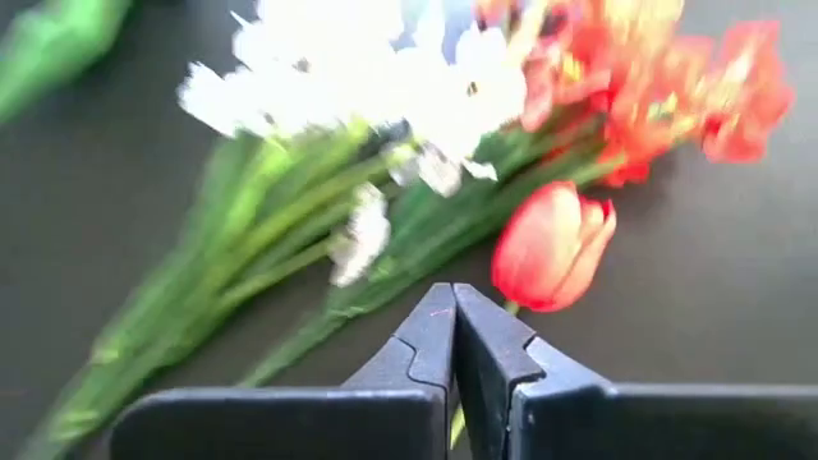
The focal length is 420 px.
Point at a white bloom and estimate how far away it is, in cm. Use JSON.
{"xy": [364, 240], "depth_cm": 15.1}
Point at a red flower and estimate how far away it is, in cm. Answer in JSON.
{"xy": [557, 234], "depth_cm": 13.3}
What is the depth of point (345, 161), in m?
0.146
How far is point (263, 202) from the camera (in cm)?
14.5
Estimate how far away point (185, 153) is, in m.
0.186
